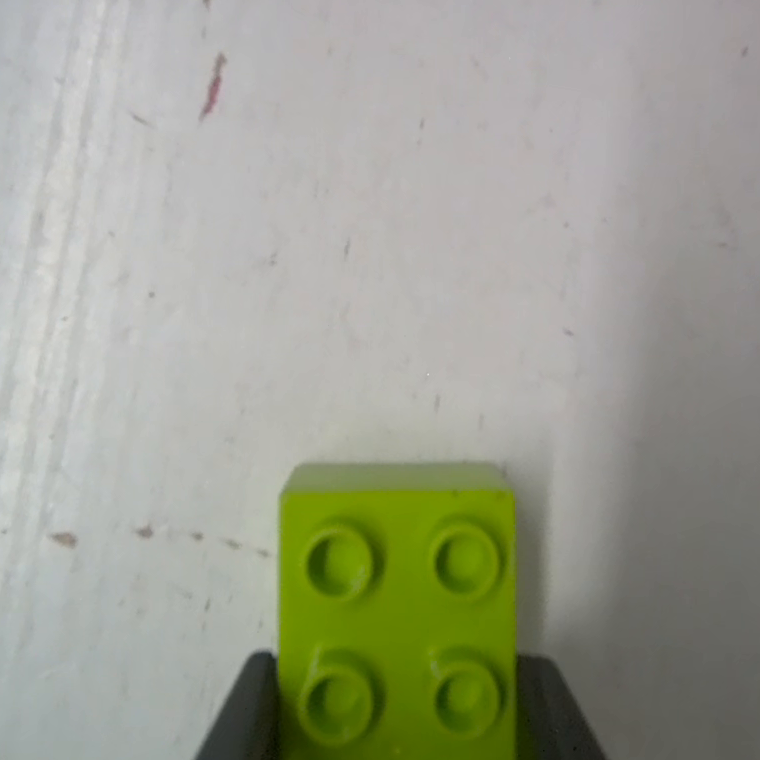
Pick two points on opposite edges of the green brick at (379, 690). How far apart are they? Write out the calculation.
True size: about 2.9 cm
Opposite edges: (280, 690), (514, 690)
Size in the image = 514 - 280 = 234 px
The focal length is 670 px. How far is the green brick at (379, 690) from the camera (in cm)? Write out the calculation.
Distance = focal length * true size / size in the image = 670 * 2.9 / 234 = 8.3 cm
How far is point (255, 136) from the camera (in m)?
0.11
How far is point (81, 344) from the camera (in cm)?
10.8
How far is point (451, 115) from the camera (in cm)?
11.5
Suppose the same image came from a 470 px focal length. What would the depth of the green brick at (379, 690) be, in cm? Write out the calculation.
Distance = focal length * true size / size in the image = 470 * 2.9 / 234 = 5.8 cm
